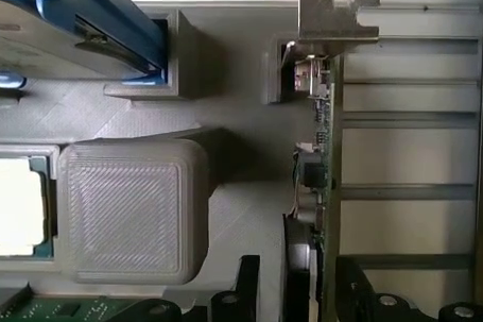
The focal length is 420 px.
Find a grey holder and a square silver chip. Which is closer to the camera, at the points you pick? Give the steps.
Grey holder: at (133, 209), depth ≈ 8.0 cm
Square silver chip: at (1, 207), depth ≈ 20.7 cm
Depths: 8.0 < 20.7
Closer: grey holder
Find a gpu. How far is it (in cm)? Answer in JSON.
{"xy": [326, 168], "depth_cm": 14.5}
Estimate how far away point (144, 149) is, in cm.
8.1
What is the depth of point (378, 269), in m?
0.233
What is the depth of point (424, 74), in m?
0.225
